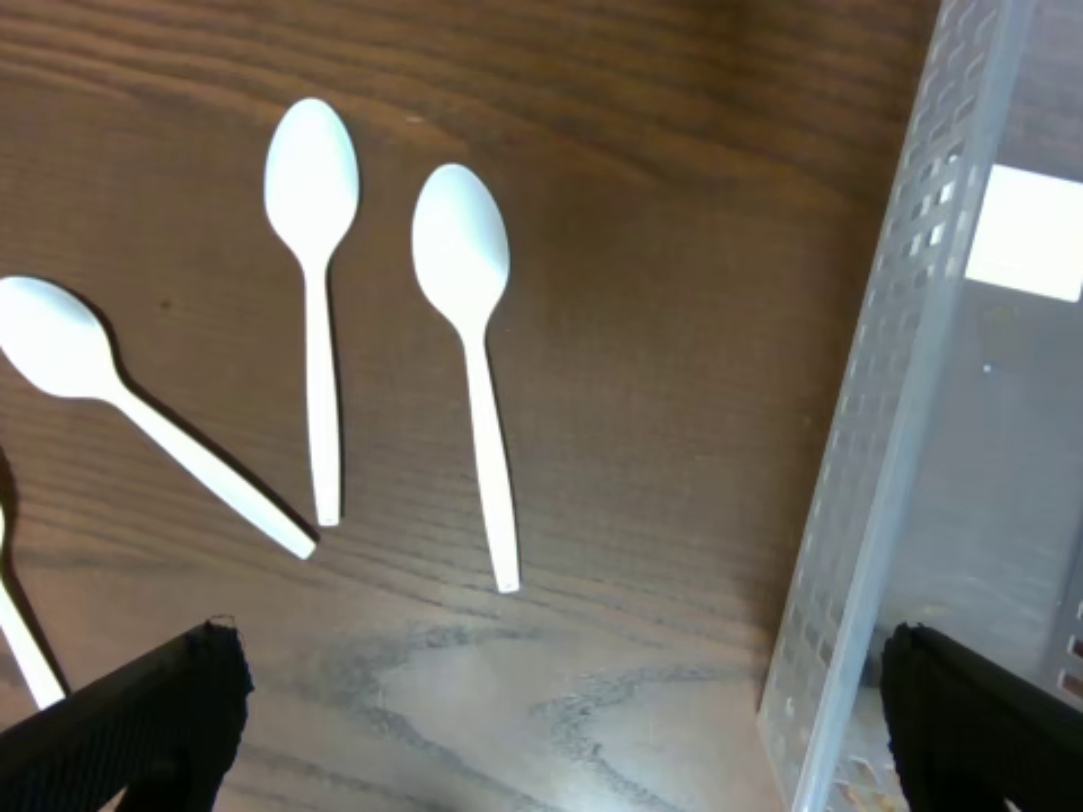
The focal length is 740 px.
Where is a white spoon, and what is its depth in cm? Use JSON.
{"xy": [312, 177], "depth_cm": 28.5}
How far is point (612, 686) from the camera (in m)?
0.290
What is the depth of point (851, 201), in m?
0.285
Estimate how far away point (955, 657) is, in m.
0.081
